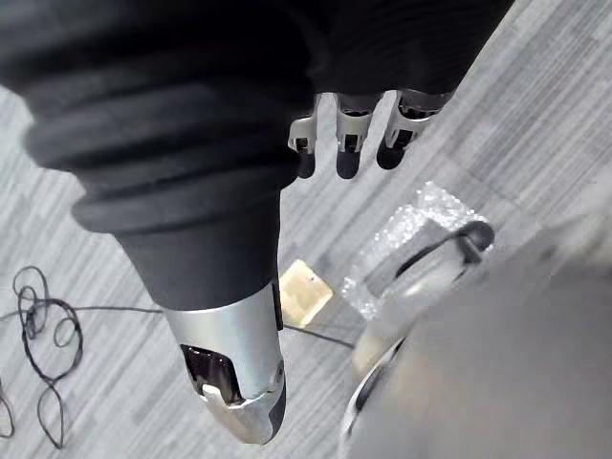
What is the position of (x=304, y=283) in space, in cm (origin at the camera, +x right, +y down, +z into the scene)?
(1.4, 9.7, 63.9)

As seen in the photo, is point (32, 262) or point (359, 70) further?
point (32, 262)

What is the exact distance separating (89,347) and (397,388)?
3.218 feet

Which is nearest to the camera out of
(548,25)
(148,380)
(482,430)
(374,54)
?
(374,54)

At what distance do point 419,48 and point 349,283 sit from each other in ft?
1.830

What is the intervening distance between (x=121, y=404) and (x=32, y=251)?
2.010 ft

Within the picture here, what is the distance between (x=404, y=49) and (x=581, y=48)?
71.1cm

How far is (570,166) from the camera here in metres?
0.502

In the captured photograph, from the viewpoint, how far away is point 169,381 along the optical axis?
29.13 inches

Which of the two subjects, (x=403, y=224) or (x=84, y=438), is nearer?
(x=403, y=224)

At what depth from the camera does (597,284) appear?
12.7cm

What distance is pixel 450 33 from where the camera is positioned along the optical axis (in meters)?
0.070

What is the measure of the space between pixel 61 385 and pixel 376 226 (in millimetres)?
1041

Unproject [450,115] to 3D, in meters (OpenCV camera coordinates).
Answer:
(0.299, -0.244, 0.567)

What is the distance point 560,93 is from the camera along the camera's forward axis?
51.1cm

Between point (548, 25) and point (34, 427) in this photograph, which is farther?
point (34, 427)

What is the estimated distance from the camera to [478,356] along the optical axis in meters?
0.134

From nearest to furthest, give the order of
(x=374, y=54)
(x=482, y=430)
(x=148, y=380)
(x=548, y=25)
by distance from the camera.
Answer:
(x=374, y=54) → (x=482, y=430) → (x=548, y=25) → (x=148, y=380)

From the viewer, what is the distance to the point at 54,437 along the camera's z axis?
0.873m

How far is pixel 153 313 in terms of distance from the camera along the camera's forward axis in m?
0.773

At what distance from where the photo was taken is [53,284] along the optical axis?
36.23 inches

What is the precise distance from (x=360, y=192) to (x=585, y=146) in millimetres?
392

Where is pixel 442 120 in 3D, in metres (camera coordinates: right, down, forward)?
(0.285, -0.237, 0.572)
